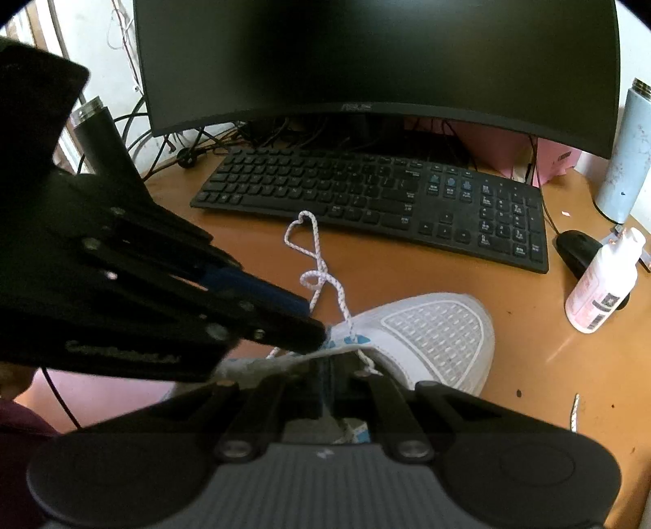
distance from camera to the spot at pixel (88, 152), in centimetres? Approx. 31 cm.
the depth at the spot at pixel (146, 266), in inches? Approx. 3 in.
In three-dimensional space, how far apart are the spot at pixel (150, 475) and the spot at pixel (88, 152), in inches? Approx. 18 in.
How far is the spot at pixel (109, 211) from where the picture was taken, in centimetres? Approx. 10 cm.
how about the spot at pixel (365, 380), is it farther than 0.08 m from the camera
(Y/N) Y.
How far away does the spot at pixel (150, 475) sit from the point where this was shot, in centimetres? Approx. 4 cm.
